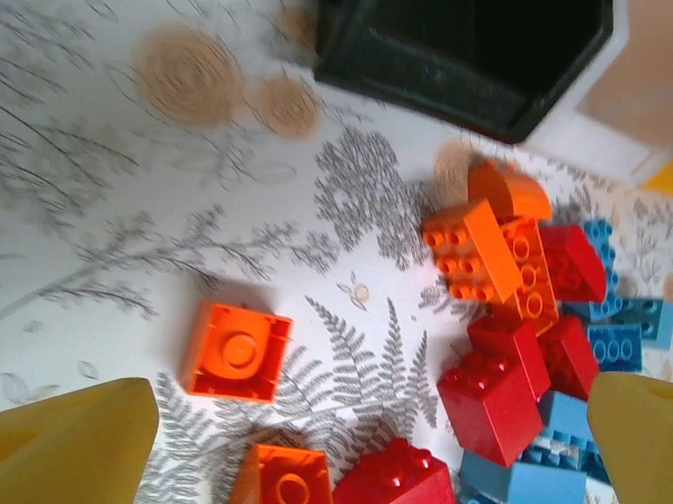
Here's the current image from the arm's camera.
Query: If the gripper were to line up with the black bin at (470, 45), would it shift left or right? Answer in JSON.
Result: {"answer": "right"}
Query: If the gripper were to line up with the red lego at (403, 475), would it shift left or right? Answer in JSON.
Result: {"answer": "right"}
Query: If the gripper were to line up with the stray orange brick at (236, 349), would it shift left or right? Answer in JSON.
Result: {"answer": "left"}
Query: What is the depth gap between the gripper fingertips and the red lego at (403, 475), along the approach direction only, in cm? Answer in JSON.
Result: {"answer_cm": 5.0}
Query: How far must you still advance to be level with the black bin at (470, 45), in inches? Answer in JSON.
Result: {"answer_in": 8.2}
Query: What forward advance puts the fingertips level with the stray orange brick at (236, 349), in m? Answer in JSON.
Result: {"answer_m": 0.055}
